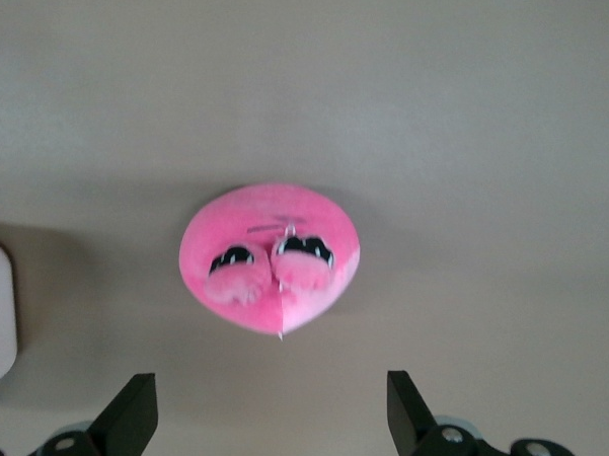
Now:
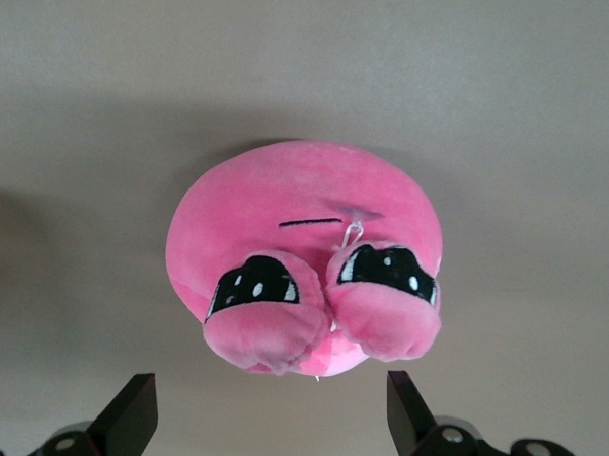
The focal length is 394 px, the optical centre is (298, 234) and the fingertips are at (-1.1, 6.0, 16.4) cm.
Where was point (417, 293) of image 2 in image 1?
[319, 257]
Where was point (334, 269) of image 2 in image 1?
[275, 248]
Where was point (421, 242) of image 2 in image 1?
[336, 239]
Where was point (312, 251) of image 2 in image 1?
[266, 243]
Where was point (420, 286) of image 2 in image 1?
[321, 253]
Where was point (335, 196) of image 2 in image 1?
[281, 213]
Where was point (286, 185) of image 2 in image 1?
[251, 209]
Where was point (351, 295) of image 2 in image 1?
[282, 259]
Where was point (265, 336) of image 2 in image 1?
[235, 280]
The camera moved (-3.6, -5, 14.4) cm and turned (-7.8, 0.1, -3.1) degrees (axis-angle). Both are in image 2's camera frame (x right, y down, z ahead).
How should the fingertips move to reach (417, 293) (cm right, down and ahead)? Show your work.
Same point in image 1: (319, 257)
Lens distortion: small
Corrected for the turn = (319, 257) rotated by (7.8, -0.1, 3.1) degrees = (319, 204)
Shift in x = 319 - 417 = -98 px
Pixels from centre = 319 - 298 = 21 px
Depth = (focal length * move right - pixels from centre * move ahead) / shift = (394 * (-3.6) - 21 * 14.4) / (-98) = (-1418.4 - 302.4) / (-98) = -1720.8 / (-98) = 17.6 cm
Right of the camera = (x - centre x) * depth / focal length = (417 - 298) * 17.6 / 394 = 5.3 cm
Down from the camera = (y - centre y) * depth / focal length = (293 - 234) * 17.6 / 394 = 2.6 cm
From the fingertips = (right, down, depth) - fingertips = (5.3, 2.6, 17.6) - (-1.1, 6.0, 16.4) = (6.4, -3.4, 1.2) cm
Between the fingers? no
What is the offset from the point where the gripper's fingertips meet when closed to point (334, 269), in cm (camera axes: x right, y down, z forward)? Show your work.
Same point in image 1: (275, 248)
Lens distortion: small
Corrected for the turn = (275, 248) rotated by (7.8, -0.1, 3.1) degrees = (275, 193)
Shift in y = 193 - 269 = -76 px
Pixels from centre = 193 - 234 = -41 px
Depth = (focal length * move down - pixels from centre * move ahead) / shift = (394 * (-5) - (-41) * 14.4) / (-76) = (-1970 - (-590.4)) / (-76) = -1379.6 / (-76) = 18.2 cm
Right of the camera = (x - centre x) * depth / focal length = (334 - 298) * 18.2 / 394 = 1.7 cm
Down from the camera = (y - centre y) * depth / focal length = (269 - 234) * 18.2 / 394 = 1.6 cm
From the fingertips = (right, down, depth) - fingertips = (1.7, 1.6, 18.2) - (-1.1, 6.0, 16.4) = (2.8, -4.4, 1.8) cm
Between the fingers? no
